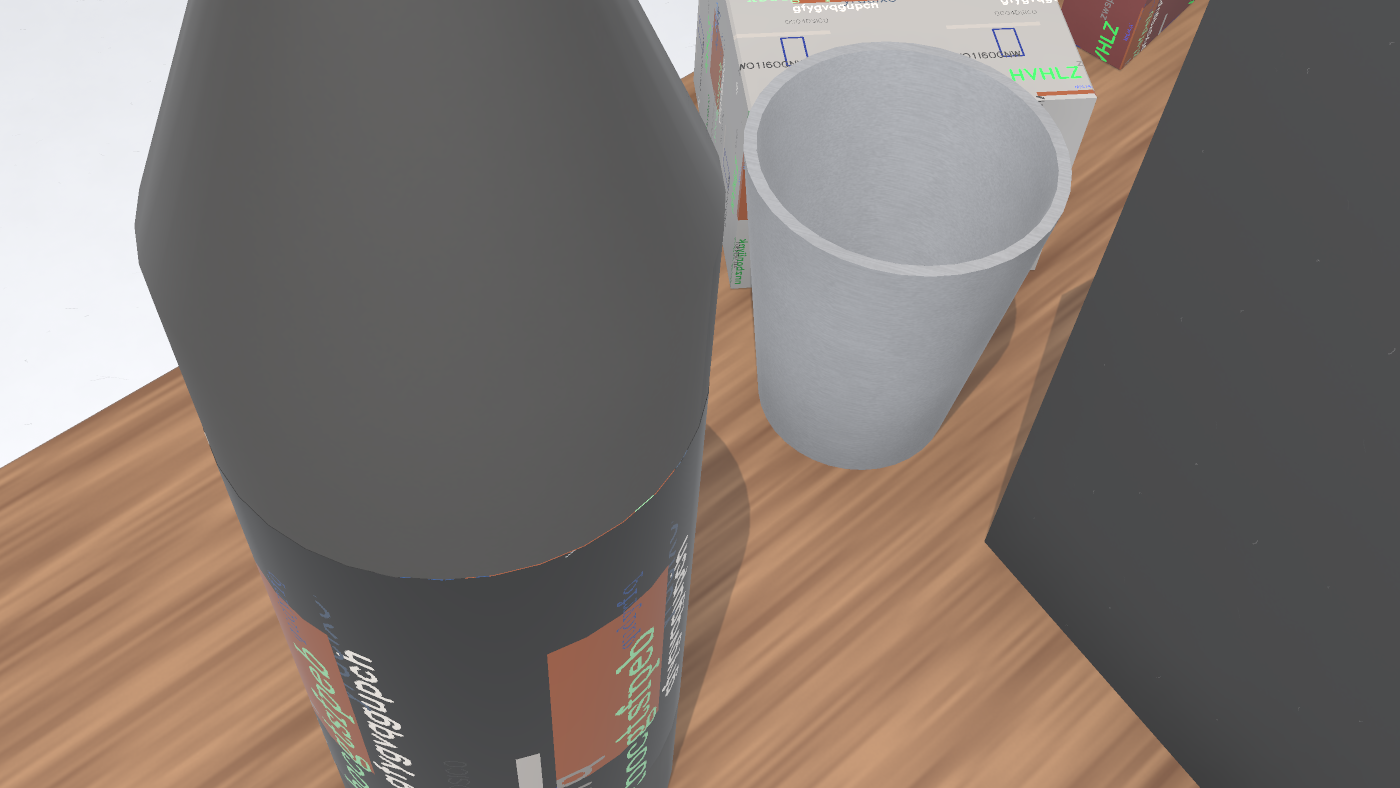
Is the cup at (898,196) farther from the camera than pixel (538,215)?
Yep.
Out of pixel (1240,635) and pixel (234,154), which one is the farther away? Use a full sentence.
Out of pixel (1240,635) and pixel (234,154), the one further from the camera is pixel (1240,635).
Measure how far the cup at (898,196) and pixel (990,572) are from each other. Use a full sentence.
The cup at (898,196) and pixel (990,572) sit about 10.1 cm from each other.
How far from pixel (296,529) is pixel (1240,635)? Use a full sentence.
Pixel (1240,635) and pixel (296,529) sit about 20.3 cm from each other.
Give me the depth of pixel (473,254). Use a full sentence.
In this image, the depth of pixel (473,254) is roughly 15.8 cm.
How far does pixel (296,529) lie from the point of view of this shot? Use a full sentence.
The camera is separated from pixel (296,529) by 19.5 cm.
In three-dimensional space, how far apart are pixel (473,254) and pixel (538,215)? Use a full sentence.
The vector from pixel (473,254) to pixel (538,215) has a length of 0.8 cm.
